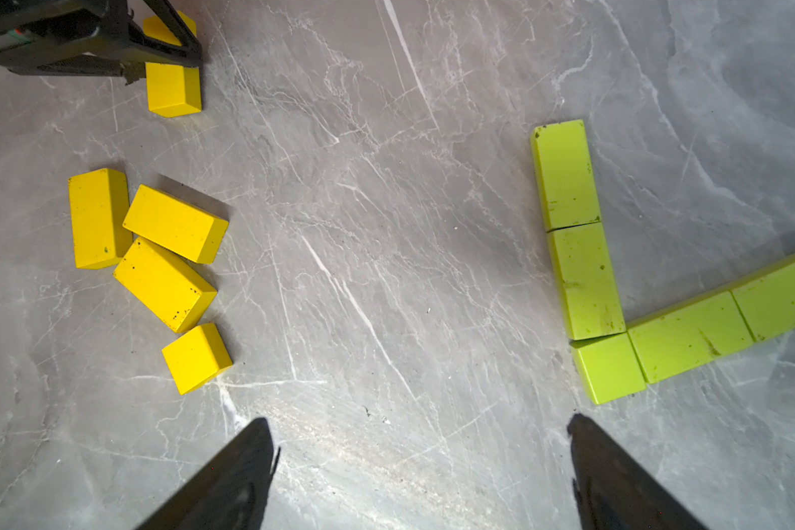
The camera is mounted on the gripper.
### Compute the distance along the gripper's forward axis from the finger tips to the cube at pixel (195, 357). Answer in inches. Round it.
Approx. 4 in.

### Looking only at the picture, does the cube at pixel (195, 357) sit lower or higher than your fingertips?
In the picture, the cube at pixel (195, 357) appears higher than the fingertips.

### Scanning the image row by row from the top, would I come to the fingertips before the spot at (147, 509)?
Yes.

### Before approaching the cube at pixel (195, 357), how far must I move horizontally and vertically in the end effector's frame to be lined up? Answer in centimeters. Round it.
It's 14 cm left and 7 cm down in the gripper's frame.

